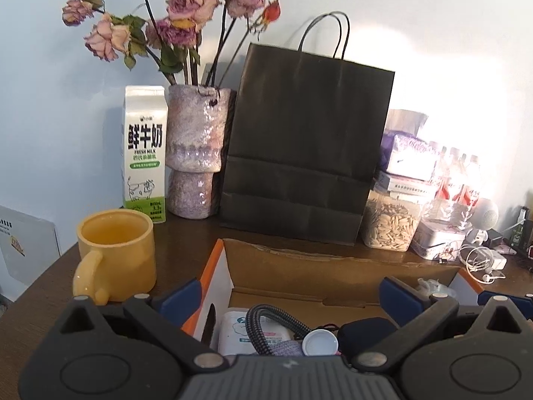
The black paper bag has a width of 0.252 meters.
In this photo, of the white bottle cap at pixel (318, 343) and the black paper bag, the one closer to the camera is the white bottle cap.
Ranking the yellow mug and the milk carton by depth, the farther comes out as the milk carton.
